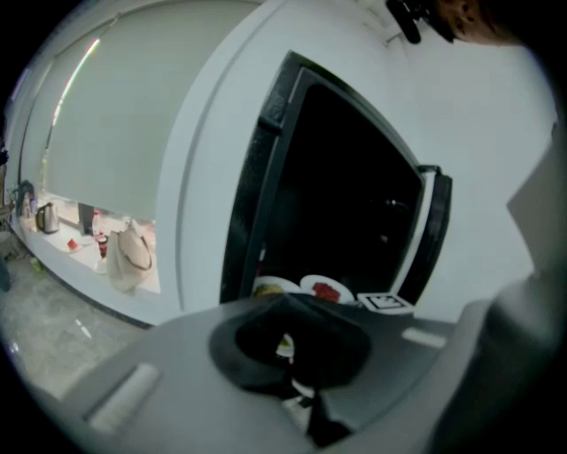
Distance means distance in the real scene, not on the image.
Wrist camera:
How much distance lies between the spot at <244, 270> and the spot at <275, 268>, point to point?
about 374 millimeters
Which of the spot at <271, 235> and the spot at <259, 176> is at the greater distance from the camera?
the spot at <271, 235>
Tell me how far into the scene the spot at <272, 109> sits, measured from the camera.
about 95 millimeters
